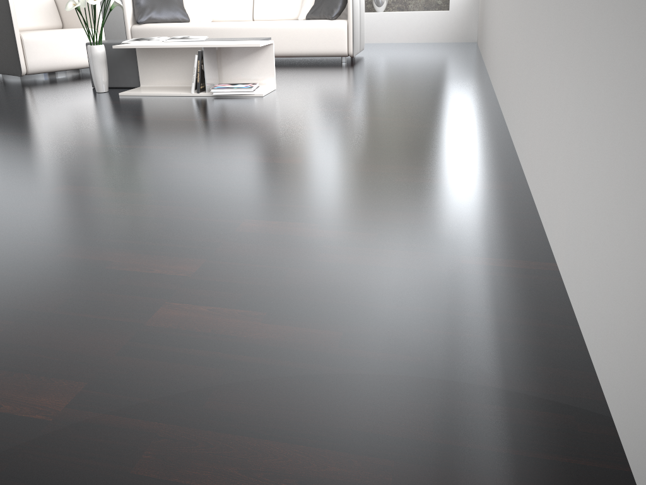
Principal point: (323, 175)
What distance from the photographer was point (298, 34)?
5.08 m

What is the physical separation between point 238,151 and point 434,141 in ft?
2.55

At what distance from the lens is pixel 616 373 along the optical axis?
746mm

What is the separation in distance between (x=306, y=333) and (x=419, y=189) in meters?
0.81

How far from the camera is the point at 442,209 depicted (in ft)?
4.96

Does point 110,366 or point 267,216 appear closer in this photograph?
point 110,366

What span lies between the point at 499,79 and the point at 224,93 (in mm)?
1615

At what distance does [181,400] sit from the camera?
810 mm

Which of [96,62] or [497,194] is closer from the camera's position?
[497,194]

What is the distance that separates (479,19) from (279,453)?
633 cm

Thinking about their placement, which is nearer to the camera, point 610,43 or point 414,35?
point 610,43

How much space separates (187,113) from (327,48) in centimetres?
240

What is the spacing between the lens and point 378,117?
8.88 feet

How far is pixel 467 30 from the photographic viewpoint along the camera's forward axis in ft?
22.9

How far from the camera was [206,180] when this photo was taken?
181 cm

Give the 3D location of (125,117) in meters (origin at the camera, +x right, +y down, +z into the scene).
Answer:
(-1.02, -0.30, 2.88)

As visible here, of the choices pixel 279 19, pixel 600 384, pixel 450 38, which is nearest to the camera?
pixel 600 384

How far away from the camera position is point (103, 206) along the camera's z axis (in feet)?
5.27

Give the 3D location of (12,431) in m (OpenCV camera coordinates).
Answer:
(-0.43, 0.35, 0.76)

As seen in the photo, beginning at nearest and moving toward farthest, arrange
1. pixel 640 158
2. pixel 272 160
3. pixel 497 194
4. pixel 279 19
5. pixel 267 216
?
pixel 640 158 < pixel 267 216 < pixel 497 194 < pixel 272 160 < pixel 279 19

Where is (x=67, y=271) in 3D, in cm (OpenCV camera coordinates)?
(-56, 21, 121)

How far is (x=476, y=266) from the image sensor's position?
1.19 meters

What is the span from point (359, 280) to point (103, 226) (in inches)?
28.8
